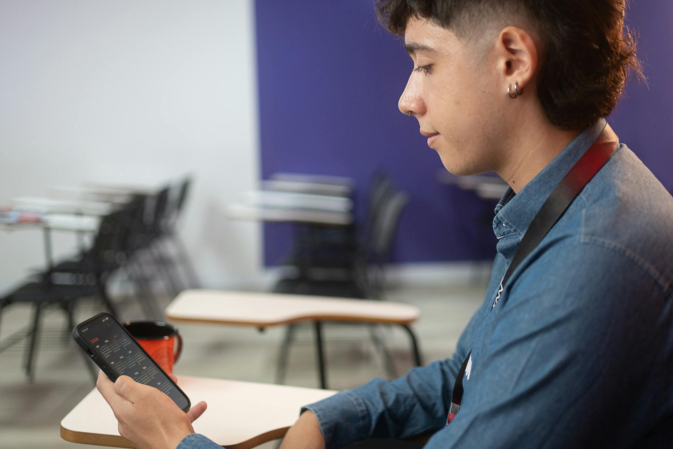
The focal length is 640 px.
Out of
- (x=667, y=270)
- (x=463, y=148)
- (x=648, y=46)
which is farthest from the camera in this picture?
(x=648, y=46)

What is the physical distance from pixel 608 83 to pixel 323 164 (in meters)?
4.55

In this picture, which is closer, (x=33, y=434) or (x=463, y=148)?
(x=463, y=148)

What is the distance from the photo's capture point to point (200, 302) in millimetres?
1900

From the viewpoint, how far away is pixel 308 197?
453 cm

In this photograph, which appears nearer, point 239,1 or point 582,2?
point 582,2

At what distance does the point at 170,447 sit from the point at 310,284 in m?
2.29

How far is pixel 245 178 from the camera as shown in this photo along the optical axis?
17.5 feet

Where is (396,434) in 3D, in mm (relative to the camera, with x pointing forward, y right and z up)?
(1136, 106, -371)

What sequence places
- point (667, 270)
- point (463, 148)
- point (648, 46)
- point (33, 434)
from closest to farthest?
1. point (667, 270)
2. point (463, 148)
3. point (33, 434)
4. point (648, 46)

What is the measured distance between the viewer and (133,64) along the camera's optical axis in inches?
203

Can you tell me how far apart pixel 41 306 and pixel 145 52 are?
2.71 metres

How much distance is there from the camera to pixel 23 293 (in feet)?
10.1

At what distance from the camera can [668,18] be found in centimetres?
485

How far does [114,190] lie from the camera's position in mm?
4911

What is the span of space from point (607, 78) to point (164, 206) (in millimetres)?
3998

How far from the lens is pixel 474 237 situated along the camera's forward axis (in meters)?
5.32

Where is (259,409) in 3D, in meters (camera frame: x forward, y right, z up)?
(1.14, -0.14, -0.33)

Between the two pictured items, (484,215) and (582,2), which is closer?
(582,2)

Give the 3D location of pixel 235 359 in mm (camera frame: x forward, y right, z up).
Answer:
(3557, -558, -741)

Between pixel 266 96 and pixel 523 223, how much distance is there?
4.54 metres

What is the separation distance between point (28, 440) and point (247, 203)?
2.15 m

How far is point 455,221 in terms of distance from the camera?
5.32m
